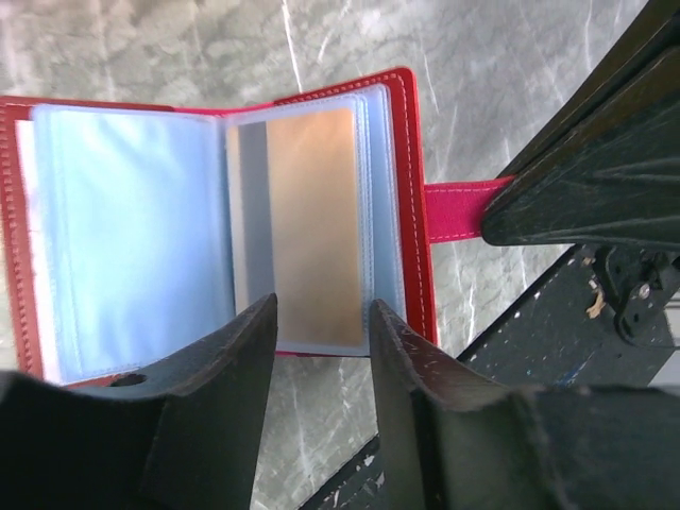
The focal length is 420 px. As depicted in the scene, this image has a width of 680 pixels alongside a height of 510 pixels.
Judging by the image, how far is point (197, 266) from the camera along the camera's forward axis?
16.2 cm

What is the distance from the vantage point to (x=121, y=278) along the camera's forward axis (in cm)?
14.9

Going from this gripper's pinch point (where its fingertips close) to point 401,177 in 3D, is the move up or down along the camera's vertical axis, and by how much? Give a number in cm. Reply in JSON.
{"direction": "up", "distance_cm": 4.5}

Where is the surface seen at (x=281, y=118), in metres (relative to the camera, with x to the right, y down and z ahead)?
(-0.021, -0.052, 0.154)

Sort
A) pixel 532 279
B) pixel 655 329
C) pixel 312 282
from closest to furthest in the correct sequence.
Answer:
pixel 312 282, pixel 532 279, pixel 655 329

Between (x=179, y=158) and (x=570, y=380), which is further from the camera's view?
(x=570, y=380)

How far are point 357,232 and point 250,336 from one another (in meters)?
0.059

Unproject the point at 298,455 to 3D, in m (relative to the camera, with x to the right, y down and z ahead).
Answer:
(-0.018, 0.090, 0.188)

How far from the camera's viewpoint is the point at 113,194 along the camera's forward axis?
14.6 cm

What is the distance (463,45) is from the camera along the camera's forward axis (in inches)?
9.13

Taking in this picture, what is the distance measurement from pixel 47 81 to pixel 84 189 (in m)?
0.043

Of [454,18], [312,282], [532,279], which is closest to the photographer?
[312,282]

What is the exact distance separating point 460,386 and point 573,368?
9.40 inches

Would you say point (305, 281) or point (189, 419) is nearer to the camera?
point (189, 419)

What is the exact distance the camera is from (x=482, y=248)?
23.7 cm

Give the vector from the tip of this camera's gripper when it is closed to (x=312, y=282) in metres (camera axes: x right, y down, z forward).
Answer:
(-0.004, -0.009, 0.004)

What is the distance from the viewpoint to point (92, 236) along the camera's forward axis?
5.67 inches

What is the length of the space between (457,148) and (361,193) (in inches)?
4.27

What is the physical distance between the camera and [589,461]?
0.030 metres

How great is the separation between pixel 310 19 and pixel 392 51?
0.149 feet

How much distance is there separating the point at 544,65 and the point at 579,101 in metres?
0.178

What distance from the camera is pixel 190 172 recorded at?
0.525ft

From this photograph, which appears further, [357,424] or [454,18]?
[454,18]

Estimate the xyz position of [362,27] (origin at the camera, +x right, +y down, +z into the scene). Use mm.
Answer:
(12, -114, 203)

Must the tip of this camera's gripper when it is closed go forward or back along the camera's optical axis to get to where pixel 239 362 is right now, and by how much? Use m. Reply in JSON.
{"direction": "back", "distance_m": 0.058}

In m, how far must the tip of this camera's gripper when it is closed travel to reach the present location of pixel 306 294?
0.009

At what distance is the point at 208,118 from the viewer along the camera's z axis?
16.5cm
